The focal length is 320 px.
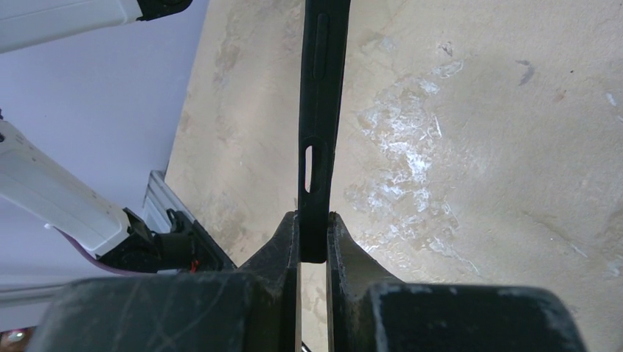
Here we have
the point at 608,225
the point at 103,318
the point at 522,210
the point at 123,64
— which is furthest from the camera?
the point at 123,64

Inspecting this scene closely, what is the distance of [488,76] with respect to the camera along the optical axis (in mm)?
255

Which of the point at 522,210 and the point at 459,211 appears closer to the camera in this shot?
the point at 522,210

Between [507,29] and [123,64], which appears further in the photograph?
[123,64]

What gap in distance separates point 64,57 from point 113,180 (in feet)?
0.888

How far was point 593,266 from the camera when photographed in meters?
0.196

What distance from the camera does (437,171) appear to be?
10.89 inches

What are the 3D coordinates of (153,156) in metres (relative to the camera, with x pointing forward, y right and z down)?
(0.768, -0.377, -0.046)

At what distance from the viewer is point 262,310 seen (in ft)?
0.149

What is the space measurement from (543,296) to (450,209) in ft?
0.817

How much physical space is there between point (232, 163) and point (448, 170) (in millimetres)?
355

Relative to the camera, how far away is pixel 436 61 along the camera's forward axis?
0.945 feet

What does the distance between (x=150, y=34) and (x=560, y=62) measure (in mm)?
710

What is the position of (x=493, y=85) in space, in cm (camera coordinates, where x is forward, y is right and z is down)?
(25.1, 14.5, -7.2)

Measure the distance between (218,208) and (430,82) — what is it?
0.392 m

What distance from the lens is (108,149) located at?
0.704 m

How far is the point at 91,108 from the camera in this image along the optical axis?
65.5cm

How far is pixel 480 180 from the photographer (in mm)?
250

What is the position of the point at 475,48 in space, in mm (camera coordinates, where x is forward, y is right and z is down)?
(264, 138, -106)

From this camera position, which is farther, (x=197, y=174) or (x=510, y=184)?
(x=197, y=174)

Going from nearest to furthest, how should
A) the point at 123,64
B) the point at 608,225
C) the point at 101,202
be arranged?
1. the point at 608,225
2. the point at 101,202
3. the point at 123,64

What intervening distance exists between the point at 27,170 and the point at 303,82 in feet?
1.318

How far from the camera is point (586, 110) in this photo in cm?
20.8
